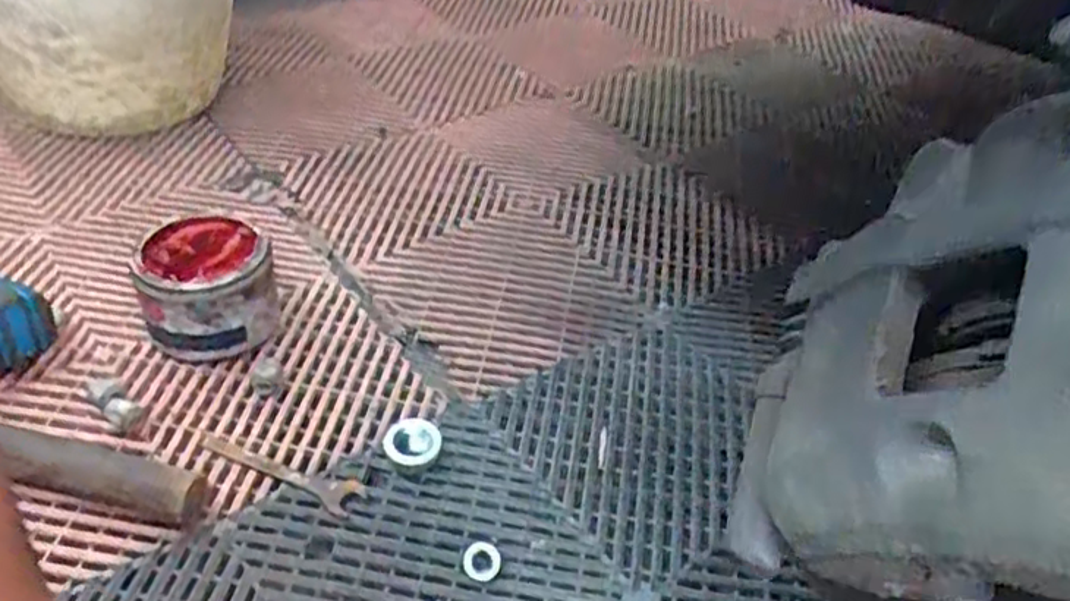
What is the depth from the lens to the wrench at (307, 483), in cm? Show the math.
Opposite edges: (201, 444), (365, 496)
Real span parallel to the image plane ≈ 12.2 cm
Span in pixels = √((365 - 201)² + (496 - 444)²) = 172 px
Focal length ≈ 870 px
Distance from the camera = focal length × real span / span in pixels = 870 × 12.2 / 172 = 61.7 cm
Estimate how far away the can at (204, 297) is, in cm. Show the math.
Opposite edges: (133, 288), (277, 288)
Real span parallel to the image plane ≈ 11.6 cm
Span in pixels = 277 - 133 = 144 px
Distance from the camera = focal length × real span / span in pixels = 870 × 11.6 / 144 = 70.1 cm
